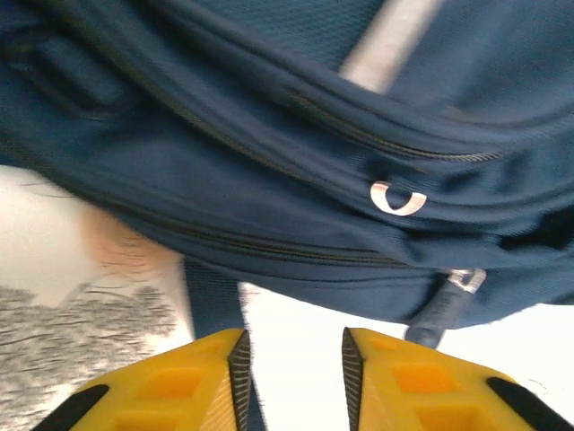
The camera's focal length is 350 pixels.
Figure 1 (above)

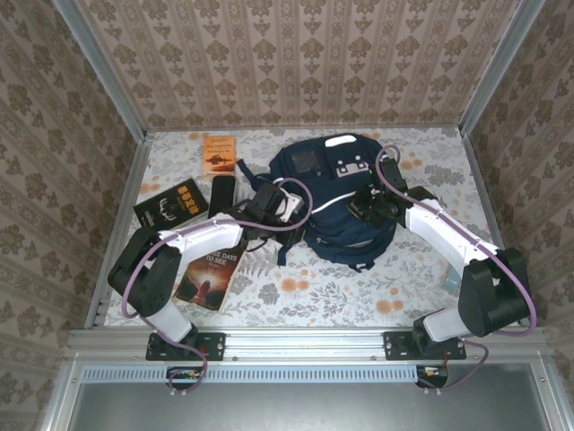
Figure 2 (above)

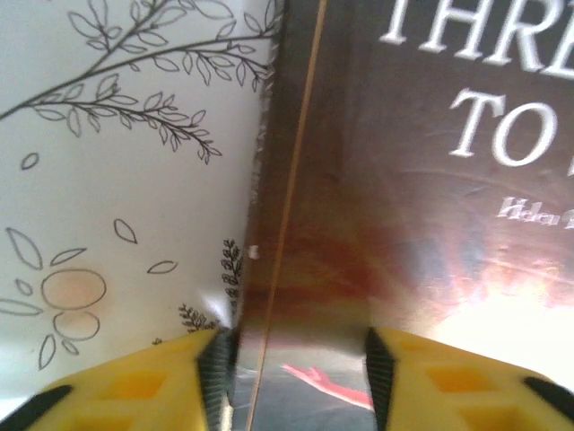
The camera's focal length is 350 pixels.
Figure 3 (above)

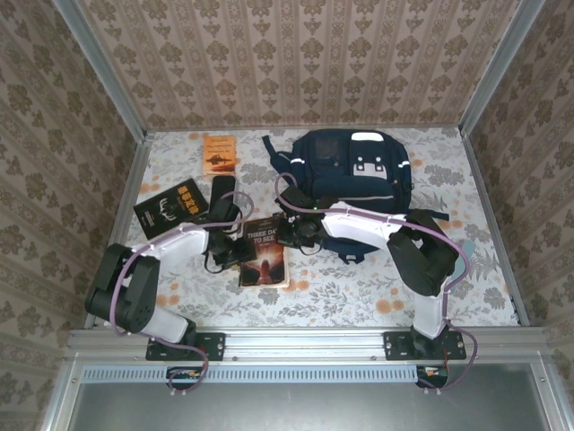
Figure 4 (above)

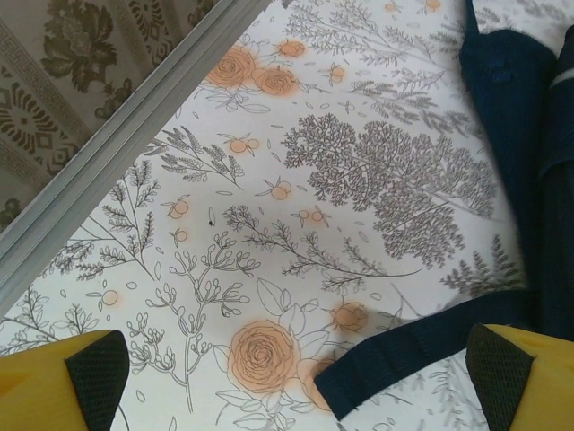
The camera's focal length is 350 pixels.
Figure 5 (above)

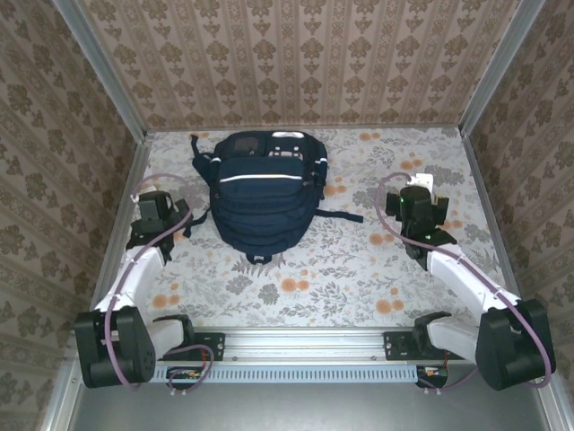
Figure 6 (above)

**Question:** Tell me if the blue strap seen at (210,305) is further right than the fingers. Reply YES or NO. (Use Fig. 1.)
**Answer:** NO.

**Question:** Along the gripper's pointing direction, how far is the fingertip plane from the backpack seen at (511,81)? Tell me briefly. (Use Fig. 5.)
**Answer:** Close to 210 millimeters.

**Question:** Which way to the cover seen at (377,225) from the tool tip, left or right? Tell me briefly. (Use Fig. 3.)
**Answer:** Right, I think.

